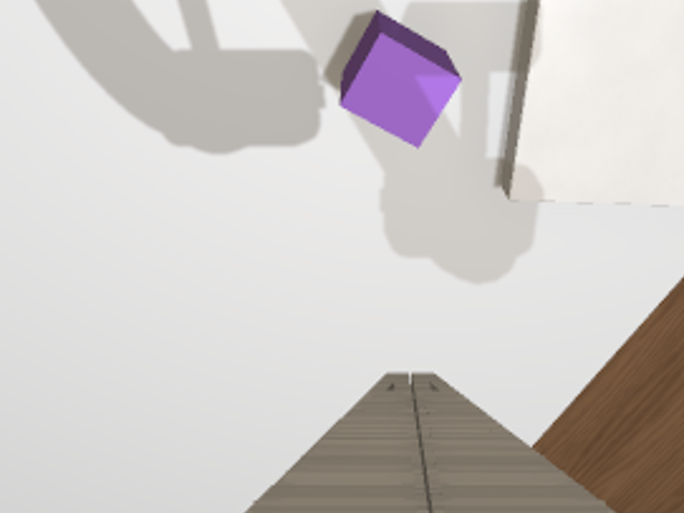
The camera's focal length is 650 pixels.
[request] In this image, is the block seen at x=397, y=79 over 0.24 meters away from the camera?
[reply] Yes
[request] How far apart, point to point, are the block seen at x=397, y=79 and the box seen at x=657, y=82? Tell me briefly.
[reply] Approximately 0.171 meters.
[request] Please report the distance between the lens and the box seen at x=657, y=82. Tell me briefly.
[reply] Its depth is about 0.393 meters.
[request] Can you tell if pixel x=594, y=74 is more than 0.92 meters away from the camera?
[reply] No
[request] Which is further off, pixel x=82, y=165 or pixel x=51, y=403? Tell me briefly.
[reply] Pixel x=51, y=403.
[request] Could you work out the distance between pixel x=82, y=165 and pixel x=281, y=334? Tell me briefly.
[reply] Estimated: 0.196 meters.
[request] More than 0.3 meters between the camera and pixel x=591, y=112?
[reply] Yes
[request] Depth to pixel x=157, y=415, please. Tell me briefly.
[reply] I'd estimate 0.577 meters.
